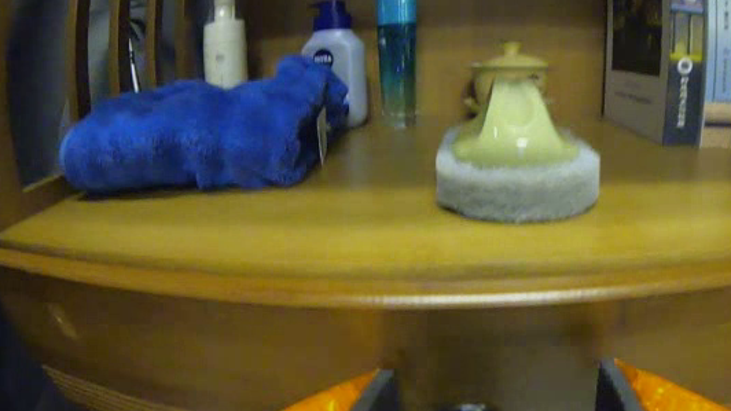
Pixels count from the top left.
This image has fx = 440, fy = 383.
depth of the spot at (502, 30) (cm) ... 44.2
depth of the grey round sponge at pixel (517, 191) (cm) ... 16.2
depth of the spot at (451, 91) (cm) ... 47.9
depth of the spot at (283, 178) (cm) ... 24.5
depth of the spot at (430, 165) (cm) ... 26.9
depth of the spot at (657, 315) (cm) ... 11.7
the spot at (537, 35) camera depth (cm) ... 43.3
